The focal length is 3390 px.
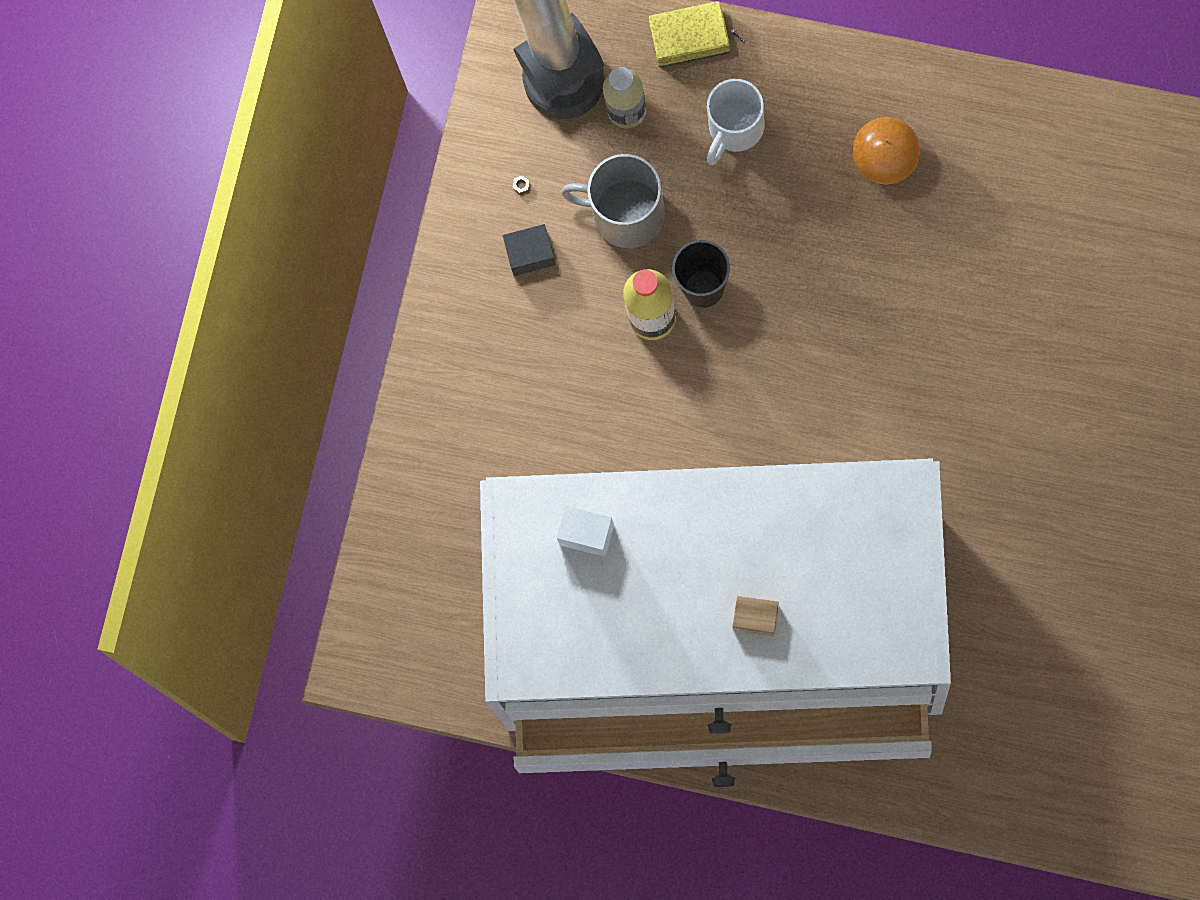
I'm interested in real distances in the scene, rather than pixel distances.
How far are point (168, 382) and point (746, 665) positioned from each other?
78.9 centimetres

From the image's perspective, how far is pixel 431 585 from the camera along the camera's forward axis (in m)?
4.197

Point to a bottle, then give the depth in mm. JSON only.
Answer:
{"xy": [649, 304], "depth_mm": 4099}

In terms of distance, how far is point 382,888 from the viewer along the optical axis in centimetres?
486.9

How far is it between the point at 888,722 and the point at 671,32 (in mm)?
927

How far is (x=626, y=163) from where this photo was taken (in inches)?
165.51

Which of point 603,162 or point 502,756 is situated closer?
point 603,162

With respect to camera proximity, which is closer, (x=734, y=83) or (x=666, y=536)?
(x=666, y=536)

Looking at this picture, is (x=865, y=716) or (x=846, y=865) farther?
(x=846, y=865)

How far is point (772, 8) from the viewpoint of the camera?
5.095 m

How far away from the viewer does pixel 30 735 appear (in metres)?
4.946

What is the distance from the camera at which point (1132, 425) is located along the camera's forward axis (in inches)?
164.59

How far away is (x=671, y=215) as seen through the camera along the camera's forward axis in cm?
427.2

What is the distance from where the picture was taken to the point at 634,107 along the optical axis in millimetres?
4225

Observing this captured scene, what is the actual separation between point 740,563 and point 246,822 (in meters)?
1.286

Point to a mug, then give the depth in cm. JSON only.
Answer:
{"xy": [734, 117], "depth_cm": 428.8}

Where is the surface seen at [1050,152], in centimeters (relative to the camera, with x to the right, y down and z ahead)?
(56.6, -37.4, 425.6)

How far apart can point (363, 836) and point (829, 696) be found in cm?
121.9

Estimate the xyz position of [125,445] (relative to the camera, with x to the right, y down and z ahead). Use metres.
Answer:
(-0.704, -0.007, 5.024)
